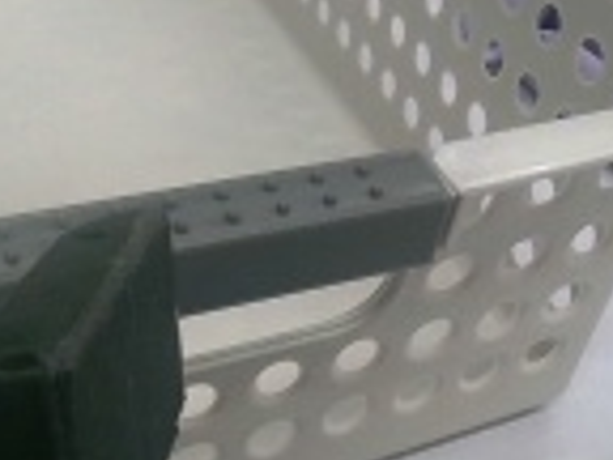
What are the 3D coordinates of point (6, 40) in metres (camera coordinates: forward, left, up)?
(0.308, 0.093, 0.058)

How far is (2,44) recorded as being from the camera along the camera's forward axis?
0.305 m

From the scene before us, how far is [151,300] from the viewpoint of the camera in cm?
9.3

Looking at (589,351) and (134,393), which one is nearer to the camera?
(134,393)

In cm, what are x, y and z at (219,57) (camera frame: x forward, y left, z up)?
(31.0, 2.7, 5.5)

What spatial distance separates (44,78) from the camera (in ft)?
0.961

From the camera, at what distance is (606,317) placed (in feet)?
0.748

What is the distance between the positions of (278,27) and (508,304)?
181mm

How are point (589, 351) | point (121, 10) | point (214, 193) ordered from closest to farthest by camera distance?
point (214, 193) → point (589, 351) → point (121, 10)

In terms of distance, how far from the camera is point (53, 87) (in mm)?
289

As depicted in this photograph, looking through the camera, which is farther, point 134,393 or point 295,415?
point 295,415

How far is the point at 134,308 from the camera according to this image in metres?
0.088

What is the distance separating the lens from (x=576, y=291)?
175 millimetres

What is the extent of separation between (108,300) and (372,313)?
0.073 meters

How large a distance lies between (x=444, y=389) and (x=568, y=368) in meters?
0.033

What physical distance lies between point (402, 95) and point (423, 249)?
0.439ft

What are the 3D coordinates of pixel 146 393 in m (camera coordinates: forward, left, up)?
(0.091, 0.016, -0.016)

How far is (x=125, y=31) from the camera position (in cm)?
31.9

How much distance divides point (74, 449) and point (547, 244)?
0.341 ft

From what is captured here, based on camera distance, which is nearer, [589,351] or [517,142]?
[517,142]

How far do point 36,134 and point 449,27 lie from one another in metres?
0.119

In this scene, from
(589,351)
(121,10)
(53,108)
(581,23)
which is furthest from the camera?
(121,10)

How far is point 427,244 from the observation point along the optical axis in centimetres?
12.5
